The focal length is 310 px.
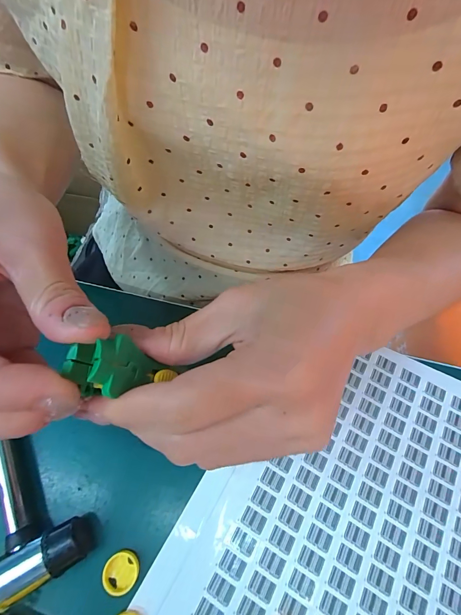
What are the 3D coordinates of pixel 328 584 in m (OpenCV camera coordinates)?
(0.058, 0.164, 0.185)

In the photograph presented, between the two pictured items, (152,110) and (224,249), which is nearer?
(152,110)

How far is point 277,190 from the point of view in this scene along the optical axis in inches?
7.36

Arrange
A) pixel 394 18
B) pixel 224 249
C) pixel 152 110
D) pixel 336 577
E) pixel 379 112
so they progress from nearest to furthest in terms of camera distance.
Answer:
pixel 394 18 < pixel 379 112 < pixel 152 110 < pixel 336 577 < pixel 224 249

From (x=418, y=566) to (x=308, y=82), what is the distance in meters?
0.272

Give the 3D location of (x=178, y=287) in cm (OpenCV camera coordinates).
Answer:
(-5.4, -2.0, 32.3)

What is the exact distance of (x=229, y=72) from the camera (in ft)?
0.444

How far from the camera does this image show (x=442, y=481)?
8.41 inches

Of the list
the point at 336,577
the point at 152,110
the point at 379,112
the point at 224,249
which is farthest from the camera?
the point at 224,249

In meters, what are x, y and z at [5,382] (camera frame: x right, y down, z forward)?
(-0.070, 0.023, 0.098)

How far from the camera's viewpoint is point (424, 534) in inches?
7.83

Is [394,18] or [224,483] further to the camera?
[224,483]

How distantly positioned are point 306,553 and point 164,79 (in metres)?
0.271

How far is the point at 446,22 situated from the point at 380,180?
6.5cm

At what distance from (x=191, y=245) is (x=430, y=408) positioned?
0.226 m

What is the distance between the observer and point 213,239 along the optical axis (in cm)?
25.9

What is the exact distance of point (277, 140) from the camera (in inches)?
5.94

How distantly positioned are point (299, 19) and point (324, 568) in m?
0.276

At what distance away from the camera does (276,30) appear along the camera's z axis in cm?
12.0

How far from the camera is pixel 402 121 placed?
0.451ft

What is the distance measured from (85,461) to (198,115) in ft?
0.728

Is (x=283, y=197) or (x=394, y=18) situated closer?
(x=394, y=18)

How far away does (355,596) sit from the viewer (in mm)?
183
